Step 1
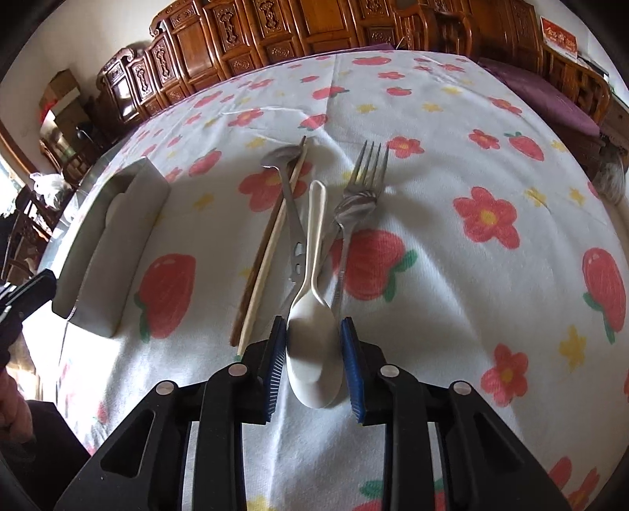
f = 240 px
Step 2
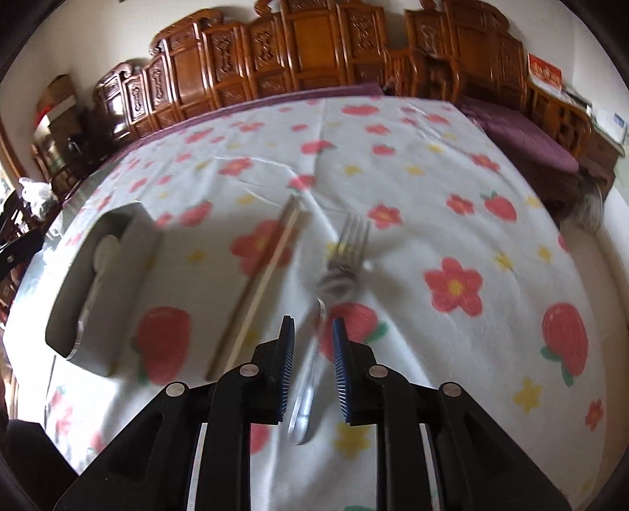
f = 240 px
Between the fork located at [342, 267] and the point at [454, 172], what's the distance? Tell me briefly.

Approximately 21.4 centimeters.

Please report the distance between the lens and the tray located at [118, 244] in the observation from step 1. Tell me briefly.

Looks like 18.1 centimeters.

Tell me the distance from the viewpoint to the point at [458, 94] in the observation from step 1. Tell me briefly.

It's 22.8 centimeters away.

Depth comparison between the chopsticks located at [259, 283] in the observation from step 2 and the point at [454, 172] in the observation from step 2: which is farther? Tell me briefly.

The point at [454, 172] in the observation from step 2 is more distant.

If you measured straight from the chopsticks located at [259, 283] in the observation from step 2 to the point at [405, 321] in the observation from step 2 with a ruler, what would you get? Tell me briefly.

I get 12.4 centimeters.

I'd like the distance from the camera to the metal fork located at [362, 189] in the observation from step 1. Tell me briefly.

The metal fork located at [362, 189] in the observation from step 1 sits about 17.5 centimeters away.

